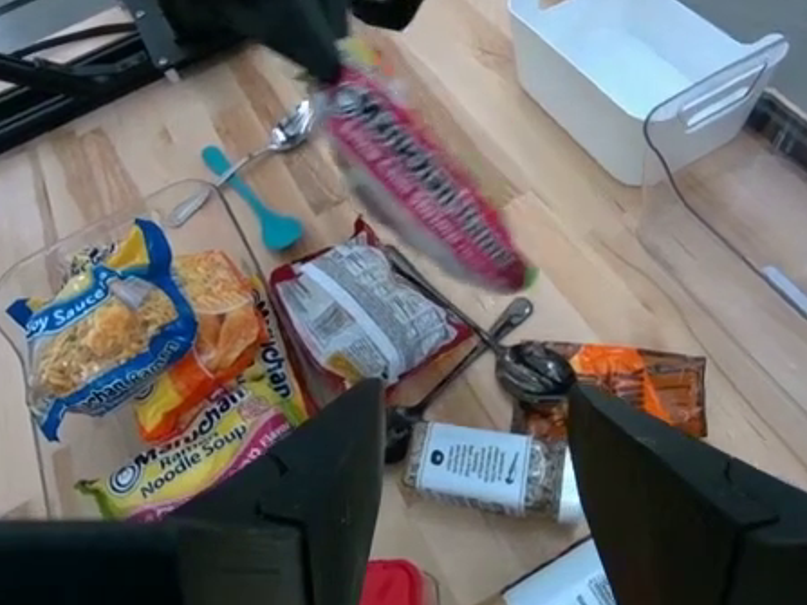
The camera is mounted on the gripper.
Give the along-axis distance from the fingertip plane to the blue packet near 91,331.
Roughly 22.7 centimeters

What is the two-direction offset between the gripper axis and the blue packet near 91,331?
21.2 centimeters to the left and 8.1 centimeters down

